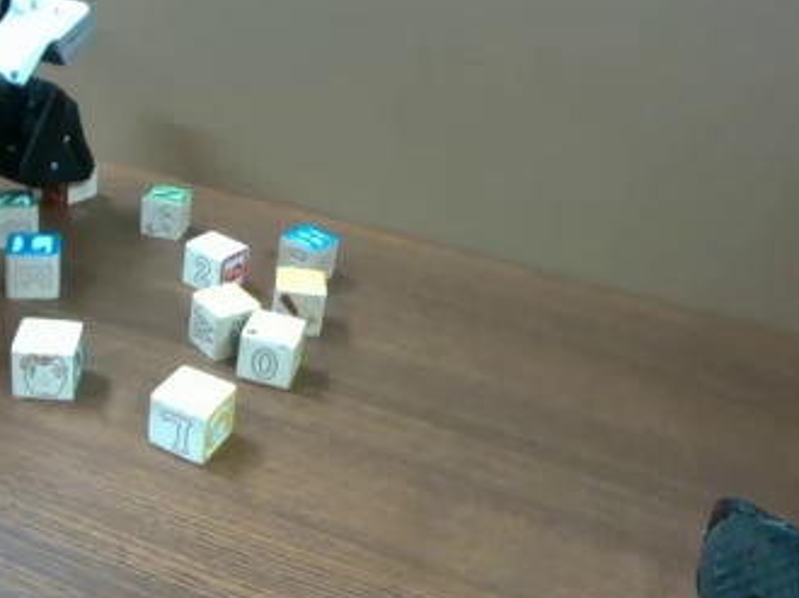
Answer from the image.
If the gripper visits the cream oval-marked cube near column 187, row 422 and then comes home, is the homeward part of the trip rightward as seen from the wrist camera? yes
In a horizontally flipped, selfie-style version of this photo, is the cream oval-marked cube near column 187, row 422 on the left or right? right
